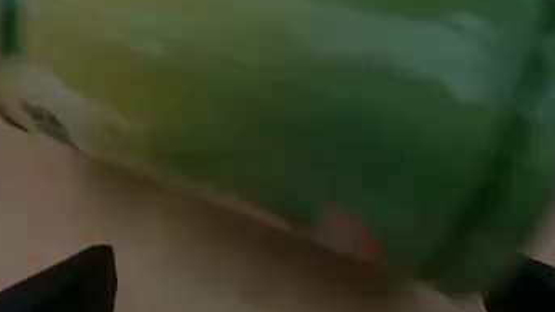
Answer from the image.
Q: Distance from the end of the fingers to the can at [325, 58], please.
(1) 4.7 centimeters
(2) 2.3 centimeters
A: 1
